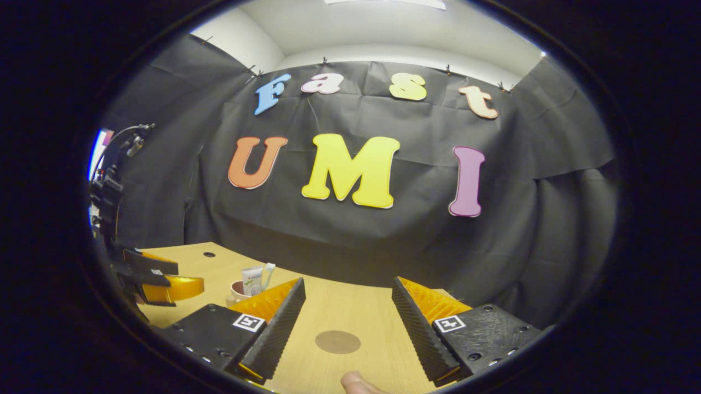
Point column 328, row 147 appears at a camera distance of 731 mm.
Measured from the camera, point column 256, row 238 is 680 mm away.
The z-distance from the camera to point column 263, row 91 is 899 mm.
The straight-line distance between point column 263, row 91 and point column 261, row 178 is 769 mm.
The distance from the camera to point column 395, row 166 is 669 mm.
